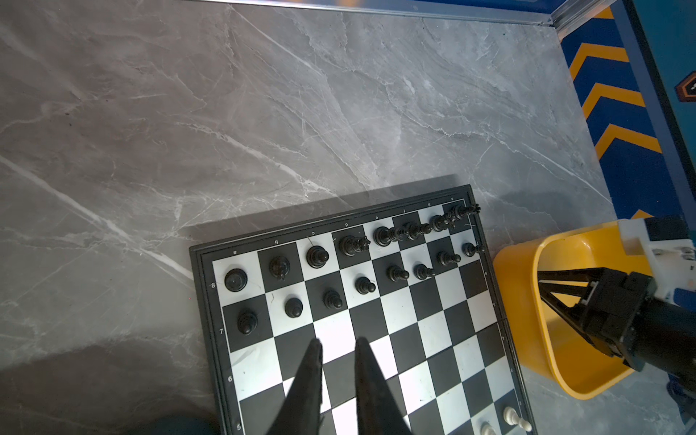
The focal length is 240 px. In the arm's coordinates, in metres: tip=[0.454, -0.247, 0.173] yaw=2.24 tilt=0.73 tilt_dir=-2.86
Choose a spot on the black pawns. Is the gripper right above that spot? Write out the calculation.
Black pawns: at (331, 299)
Spot straight below the gripper: (291, 308)
Error right in the picture ≈ 0.036 m
Error up in the picture ≈ 0.003 m
Picture right, in the arm's axes = (cos(yaw), sin(yaw)) = (cos(2.24), sin(2.24)) = (-0.620, 0.784)
Picture up, in the arm's axes = (-sin(yaw), cos(yaw)) = (-0.784, -0.620)
Move = error right × picture right + error up × picture up = 0.036 × (-0.620, 0.784) + 0.003 × (-0.784, -0.620) = (-0.025, 0.026) m
New position = tip + move = (0.454, -0.247) + (-0.025, 0.026) = (0.429, -0.221) m
Distance to move = √((-0.025)² + 0.026²) = 0.036 m
Lined up (within 0.02 m)? 0.036 ≥ 0.02, so no
